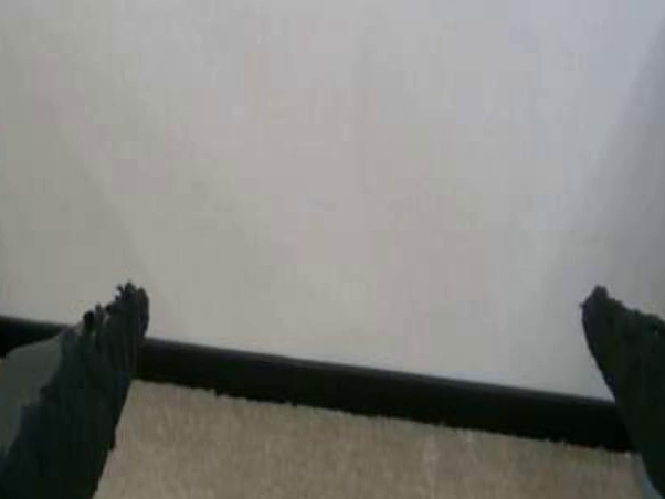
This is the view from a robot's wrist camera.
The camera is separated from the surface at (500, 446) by 25 in.
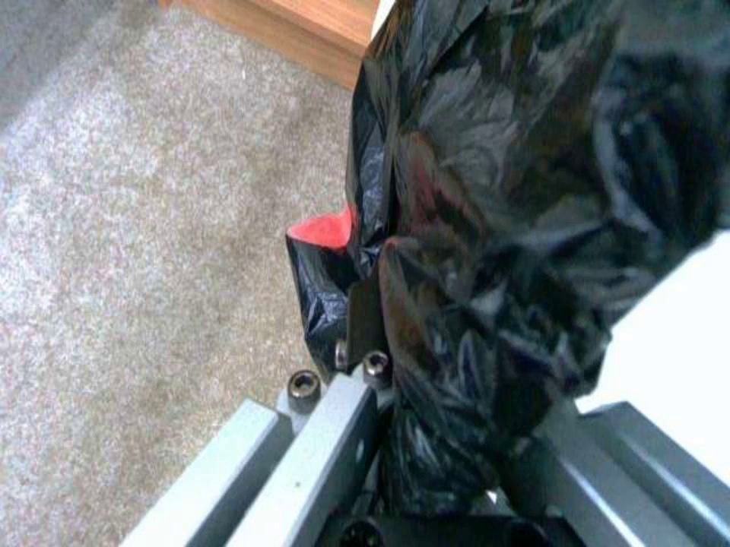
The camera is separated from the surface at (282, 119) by 18 in.
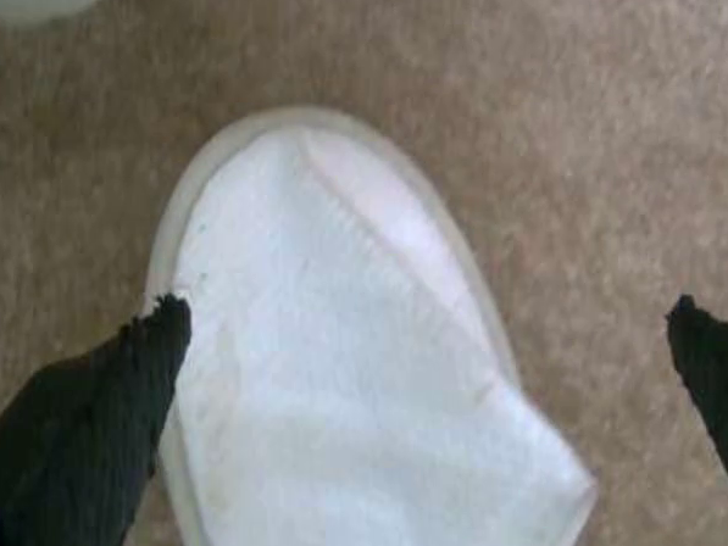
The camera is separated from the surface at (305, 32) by 10 in.
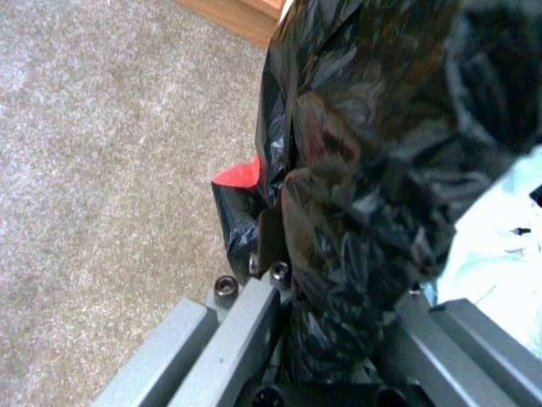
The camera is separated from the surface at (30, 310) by 11 in.
